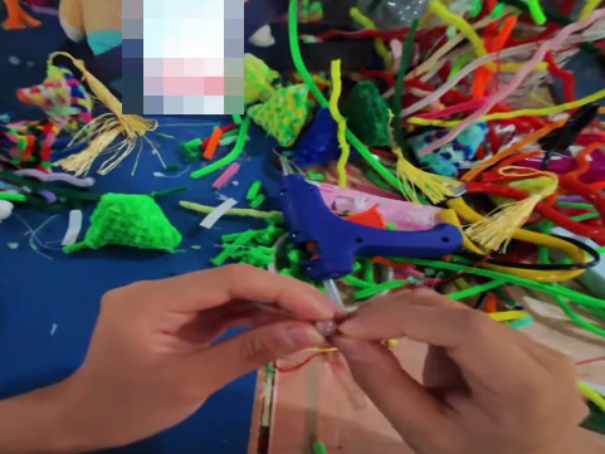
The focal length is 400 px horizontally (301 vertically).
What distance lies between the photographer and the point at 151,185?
0.995ft

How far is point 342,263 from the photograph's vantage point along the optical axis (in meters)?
0.259

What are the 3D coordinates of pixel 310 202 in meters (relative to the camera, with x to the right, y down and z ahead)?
(0.005, -0.021, 0.281)

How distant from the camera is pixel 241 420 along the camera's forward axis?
20.4cm

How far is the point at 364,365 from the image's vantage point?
0.126m

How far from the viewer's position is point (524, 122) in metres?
0.355

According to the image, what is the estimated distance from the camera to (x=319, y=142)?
1.091 feet

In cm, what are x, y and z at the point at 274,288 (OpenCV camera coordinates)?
(-0.9, 2.7, 13.1)

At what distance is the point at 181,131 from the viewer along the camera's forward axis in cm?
35.4

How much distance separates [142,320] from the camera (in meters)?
0.124

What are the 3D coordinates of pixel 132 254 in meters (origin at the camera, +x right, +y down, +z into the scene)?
(-0.118, 0.025, 0.268)

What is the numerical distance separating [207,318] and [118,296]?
5.0 centimetres

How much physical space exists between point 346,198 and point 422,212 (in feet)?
0.196

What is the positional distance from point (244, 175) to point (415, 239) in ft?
0.486

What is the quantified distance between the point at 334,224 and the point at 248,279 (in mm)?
148

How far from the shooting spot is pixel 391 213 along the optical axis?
0.322 m

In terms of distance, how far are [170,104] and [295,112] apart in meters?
0.149
